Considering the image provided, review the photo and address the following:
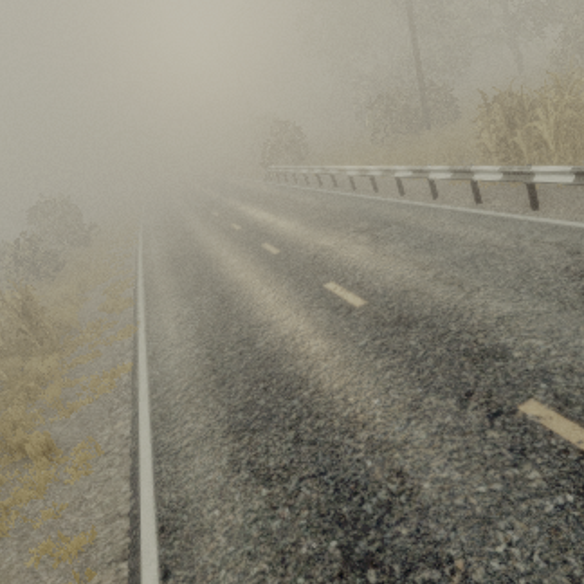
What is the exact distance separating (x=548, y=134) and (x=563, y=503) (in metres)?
9.63

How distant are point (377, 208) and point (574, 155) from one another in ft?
16.2

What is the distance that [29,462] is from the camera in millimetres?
8710

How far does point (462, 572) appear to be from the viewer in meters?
3.56

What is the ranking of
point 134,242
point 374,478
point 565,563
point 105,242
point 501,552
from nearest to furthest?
1. point 565,563
2. point 501,552
3. point 374,478
4. point 134,242
5. point 105,242

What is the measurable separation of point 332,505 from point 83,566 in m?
2.79

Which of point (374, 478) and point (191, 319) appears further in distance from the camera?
point (191, 319)

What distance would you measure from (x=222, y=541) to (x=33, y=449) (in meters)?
4.62

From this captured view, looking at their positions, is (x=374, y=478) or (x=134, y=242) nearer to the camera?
(x=374, y=478)

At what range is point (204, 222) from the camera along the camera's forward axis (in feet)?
82.2

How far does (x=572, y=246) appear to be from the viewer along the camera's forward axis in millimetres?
8171

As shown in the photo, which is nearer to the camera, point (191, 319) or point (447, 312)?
point (447, 312)

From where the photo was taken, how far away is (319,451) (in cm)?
556

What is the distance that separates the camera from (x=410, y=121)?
2648 centimetres

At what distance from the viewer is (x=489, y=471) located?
4.35m

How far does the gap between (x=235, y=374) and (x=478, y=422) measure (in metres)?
4.14

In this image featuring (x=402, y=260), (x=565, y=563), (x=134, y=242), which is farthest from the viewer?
(x=134, y=242)

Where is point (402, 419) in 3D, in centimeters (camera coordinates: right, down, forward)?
(110, 126, 550)

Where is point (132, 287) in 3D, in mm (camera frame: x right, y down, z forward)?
(-5006, -40, 18727)
